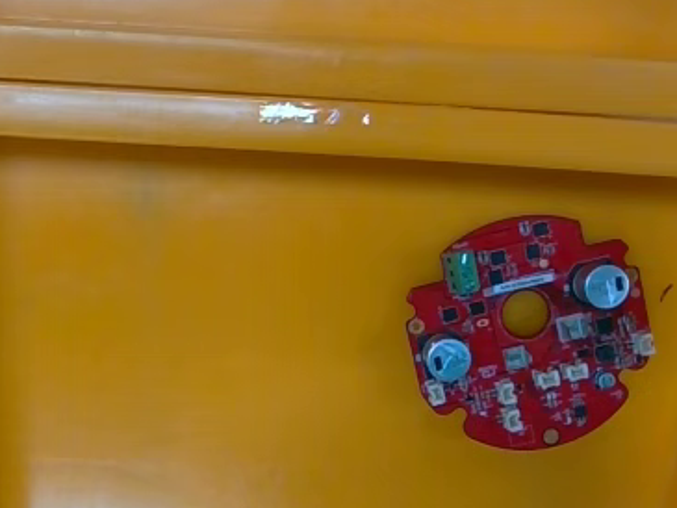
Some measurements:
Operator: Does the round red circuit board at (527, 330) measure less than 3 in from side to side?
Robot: nope
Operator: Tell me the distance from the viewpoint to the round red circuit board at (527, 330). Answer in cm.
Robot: I'd estimate 28.3 cm.
